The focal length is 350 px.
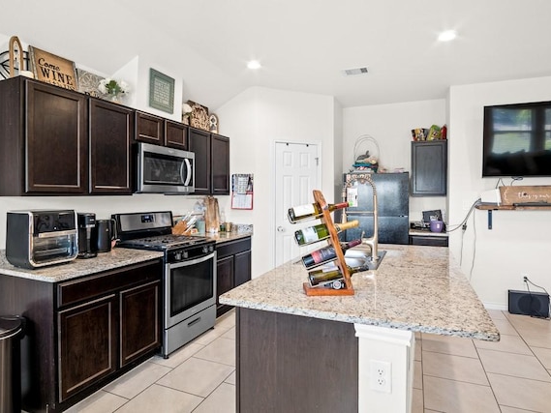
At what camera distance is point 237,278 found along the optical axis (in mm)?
4089

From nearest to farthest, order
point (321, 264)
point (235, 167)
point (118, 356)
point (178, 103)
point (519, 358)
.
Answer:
point (321, 264)
point (118, 356)
point (519, 358)
point (178, 103)
point (235, 167)

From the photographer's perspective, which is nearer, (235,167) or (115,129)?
(115,129)

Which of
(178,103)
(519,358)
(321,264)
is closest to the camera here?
(321,264)

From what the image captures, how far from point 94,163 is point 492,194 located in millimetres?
4148

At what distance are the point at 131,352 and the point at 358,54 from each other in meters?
3.35

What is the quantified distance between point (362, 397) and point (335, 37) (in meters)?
2.84

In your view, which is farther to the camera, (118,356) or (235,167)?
(235,167)

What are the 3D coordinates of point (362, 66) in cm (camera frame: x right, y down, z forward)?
(93, -151, 376)

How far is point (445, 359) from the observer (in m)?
2.98

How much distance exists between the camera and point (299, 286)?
5.62ft

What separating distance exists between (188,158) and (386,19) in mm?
2199

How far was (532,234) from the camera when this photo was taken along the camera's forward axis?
416 cm

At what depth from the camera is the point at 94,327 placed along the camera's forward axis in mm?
2303

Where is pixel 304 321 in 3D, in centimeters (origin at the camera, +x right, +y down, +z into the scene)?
(12, 49, 149)

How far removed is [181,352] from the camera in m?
3.03

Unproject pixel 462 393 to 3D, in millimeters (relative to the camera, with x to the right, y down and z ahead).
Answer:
(1312, 1313, 2472)

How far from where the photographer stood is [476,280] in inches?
171

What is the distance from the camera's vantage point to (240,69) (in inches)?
152

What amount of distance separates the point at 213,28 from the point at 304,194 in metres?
2.42

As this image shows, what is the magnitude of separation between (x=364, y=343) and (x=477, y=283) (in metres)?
3.73

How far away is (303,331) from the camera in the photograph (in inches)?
58.8
